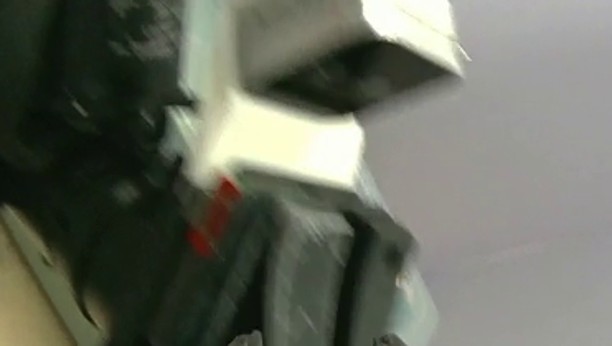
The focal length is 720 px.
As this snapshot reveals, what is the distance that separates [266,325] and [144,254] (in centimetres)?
5.1

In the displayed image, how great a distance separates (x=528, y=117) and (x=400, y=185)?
0.609 feet

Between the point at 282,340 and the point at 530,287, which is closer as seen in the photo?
the point at 282,340

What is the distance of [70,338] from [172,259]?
0.441 metres

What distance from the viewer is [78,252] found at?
21.9cm

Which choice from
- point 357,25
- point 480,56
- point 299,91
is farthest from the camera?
point 480,56

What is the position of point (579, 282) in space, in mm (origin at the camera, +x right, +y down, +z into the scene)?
(340, 136, 873)

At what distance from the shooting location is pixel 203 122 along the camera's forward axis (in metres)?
0.181

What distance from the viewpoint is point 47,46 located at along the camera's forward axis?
21.6 cm

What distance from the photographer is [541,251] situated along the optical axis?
93.4 centimetres

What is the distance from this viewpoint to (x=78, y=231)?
0.221m

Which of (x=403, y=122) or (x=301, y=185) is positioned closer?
(x=301, y=185)

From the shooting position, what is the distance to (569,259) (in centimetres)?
90.0

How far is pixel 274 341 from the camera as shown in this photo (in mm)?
167

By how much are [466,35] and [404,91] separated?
1.709 feet

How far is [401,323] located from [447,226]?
382mm

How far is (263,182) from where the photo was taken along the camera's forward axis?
0.178 m

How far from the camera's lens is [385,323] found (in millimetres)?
200

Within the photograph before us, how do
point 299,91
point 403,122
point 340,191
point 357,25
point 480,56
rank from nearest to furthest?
point 357,25, point 299,91, point 340,191, point 480,56, point 403,122

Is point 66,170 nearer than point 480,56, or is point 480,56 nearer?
point 66,170

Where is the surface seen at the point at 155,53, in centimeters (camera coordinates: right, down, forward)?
(-4.5, -3.6, 22.0)

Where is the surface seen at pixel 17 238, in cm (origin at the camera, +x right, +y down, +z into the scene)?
(-22.2, 5.0, 55.7)
